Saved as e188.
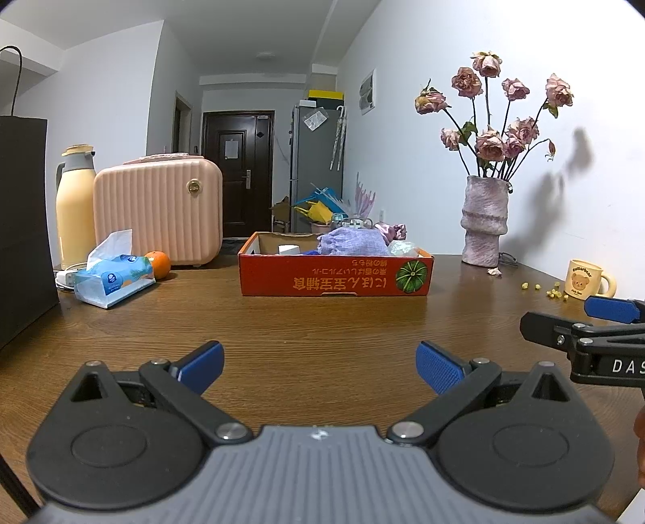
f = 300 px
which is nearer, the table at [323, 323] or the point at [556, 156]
the table at [323, 323]
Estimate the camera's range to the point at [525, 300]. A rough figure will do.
19 inches
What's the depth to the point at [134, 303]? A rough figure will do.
17 inches
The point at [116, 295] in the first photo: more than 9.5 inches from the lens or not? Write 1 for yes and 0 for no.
1
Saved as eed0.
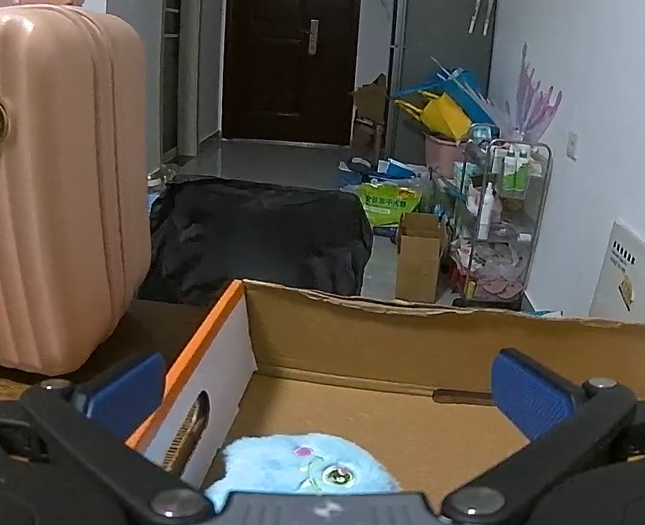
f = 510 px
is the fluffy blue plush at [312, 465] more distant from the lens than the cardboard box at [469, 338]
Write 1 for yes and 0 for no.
0
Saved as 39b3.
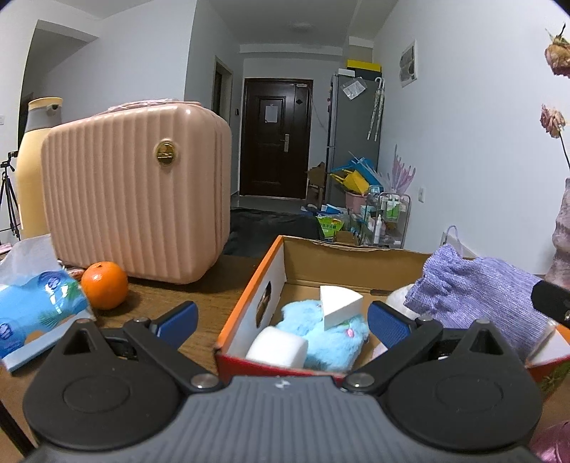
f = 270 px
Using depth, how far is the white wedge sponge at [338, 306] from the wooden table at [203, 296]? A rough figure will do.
7 inches
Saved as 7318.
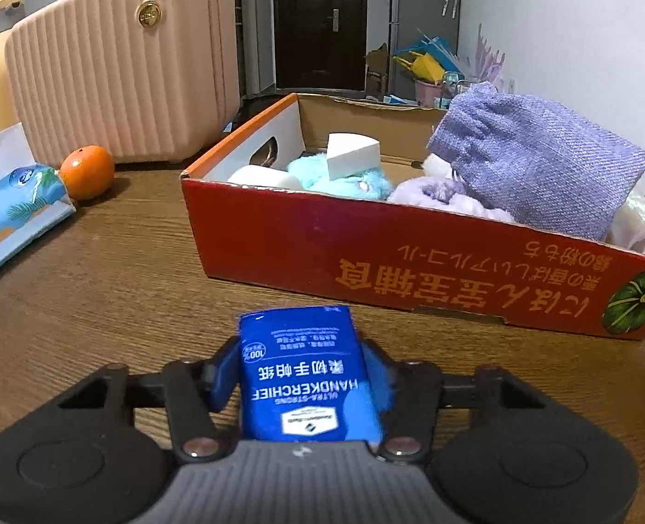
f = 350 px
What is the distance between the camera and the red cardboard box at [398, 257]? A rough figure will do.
7 inches
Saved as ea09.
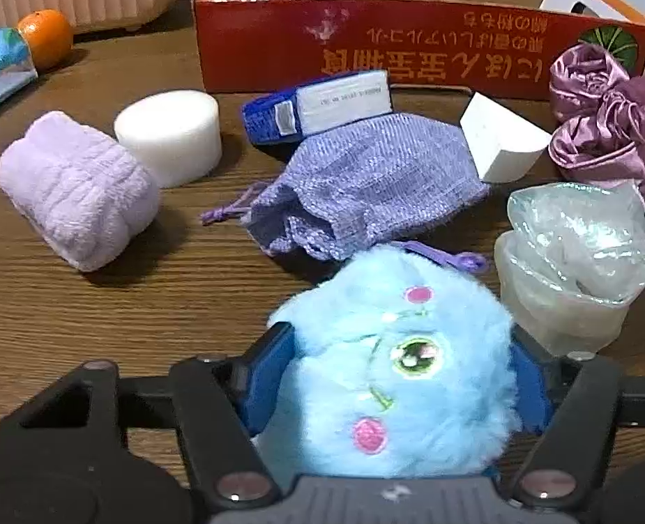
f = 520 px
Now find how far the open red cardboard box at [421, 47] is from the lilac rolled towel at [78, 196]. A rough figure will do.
9 inches
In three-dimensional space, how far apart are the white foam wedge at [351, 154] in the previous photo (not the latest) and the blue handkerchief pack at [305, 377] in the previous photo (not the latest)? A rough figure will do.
7 inches
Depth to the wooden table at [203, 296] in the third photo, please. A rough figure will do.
13 inches
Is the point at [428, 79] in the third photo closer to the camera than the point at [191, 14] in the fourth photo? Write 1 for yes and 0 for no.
0
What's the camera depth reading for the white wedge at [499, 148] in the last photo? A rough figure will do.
9 inches
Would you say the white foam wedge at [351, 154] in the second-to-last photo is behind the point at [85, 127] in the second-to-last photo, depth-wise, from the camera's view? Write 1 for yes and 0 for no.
0
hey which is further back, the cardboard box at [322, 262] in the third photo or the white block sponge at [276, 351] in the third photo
the cardboard box
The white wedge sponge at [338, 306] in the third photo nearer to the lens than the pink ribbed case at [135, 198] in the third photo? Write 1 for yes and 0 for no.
1
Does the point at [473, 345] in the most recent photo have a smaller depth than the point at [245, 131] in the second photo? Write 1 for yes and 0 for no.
1
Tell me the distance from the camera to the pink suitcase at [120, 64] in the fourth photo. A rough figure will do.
10 inches
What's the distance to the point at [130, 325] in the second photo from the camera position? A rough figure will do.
15 inches
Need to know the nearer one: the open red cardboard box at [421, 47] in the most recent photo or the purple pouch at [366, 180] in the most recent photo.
the purple pouch
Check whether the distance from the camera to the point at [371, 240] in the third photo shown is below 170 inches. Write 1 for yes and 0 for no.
1
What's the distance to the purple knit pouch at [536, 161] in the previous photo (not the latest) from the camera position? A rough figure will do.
6 inches
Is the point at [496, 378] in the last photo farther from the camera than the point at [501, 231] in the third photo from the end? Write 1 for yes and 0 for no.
0
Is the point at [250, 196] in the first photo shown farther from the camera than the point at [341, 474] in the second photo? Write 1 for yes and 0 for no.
1
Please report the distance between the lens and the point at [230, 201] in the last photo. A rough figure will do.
10 inches
